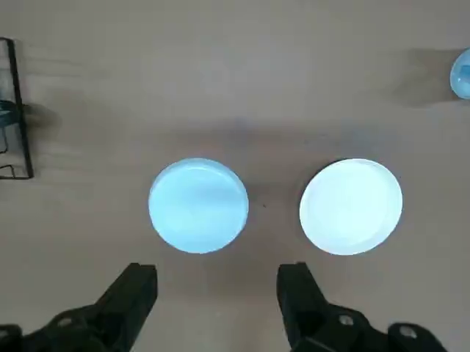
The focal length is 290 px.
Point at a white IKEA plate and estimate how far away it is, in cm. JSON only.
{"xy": [352, 205], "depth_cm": 52.4}
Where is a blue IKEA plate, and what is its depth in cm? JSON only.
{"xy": [199, 205], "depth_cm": 49.5}
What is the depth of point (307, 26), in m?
0.45
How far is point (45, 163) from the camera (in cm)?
50.0
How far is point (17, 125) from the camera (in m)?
0.47
